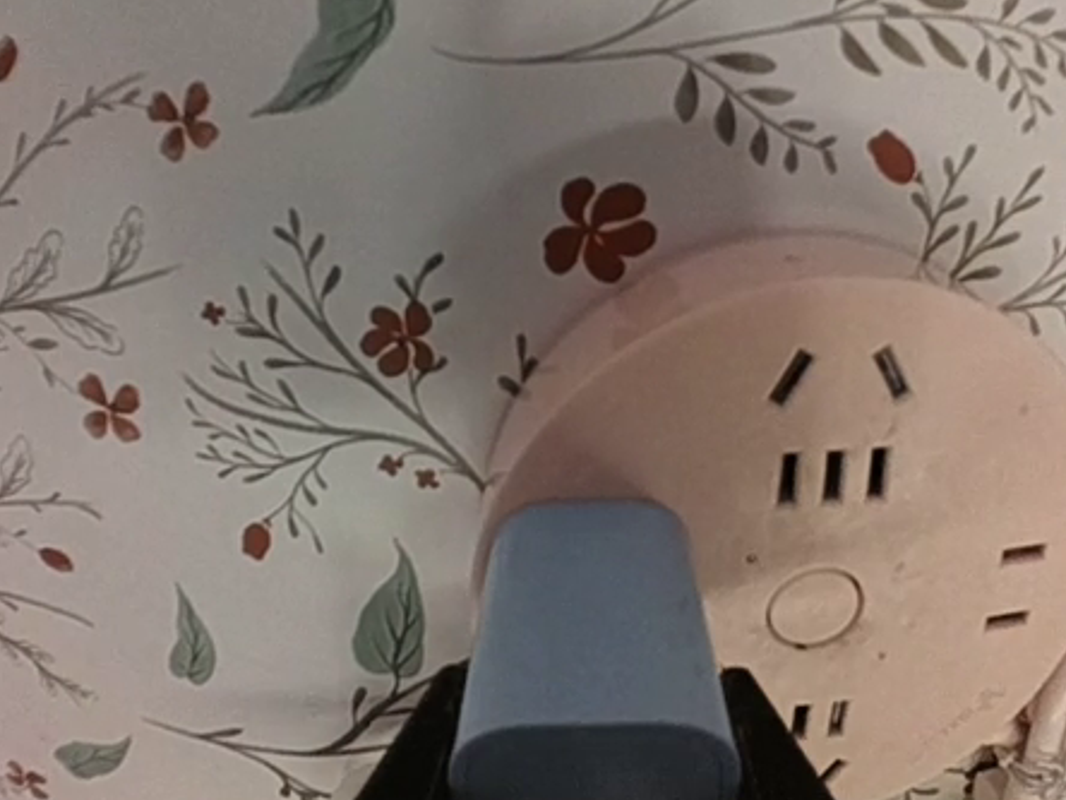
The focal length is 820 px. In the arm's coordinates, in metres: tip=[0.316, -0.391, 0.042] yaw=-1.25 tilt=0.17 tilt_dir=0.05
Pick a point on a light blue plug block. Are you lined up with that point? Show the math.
Light blue plug block: pixel (596, 760)
Going straight down, the gripper lands at: (595, 709)
Error right in the picture: about -0.001 m
Error up in the picture: about 0.014 m, ignoring height (the point only appears below the landing spot because of the viewpoint)
Picture right, in the arm's axes = (cos(yaw), sin(yaw)) = (cos(-1.25), sin(-1.25)) = (0.315, -0.949)
Picture up, in the arm's axes = (-sin(yaw), cos(yaw)) = (0.949, 0.315)
Move = error right * picture right + error up * picture up = -0.001 * (0.315, -0.949) + 0.014 * (0.949, 0.315) = (0.013, 0.005) m
Goal = tip + move = (0.316, -0.391) + (0.013, 0.005) = (0.329, -0.386) m
Length of the move = sqrt(0.013^2 + 0.005^2) = 0.014 m
Lined up (within 0.02 m)? 0.014 < 0.02, so yes
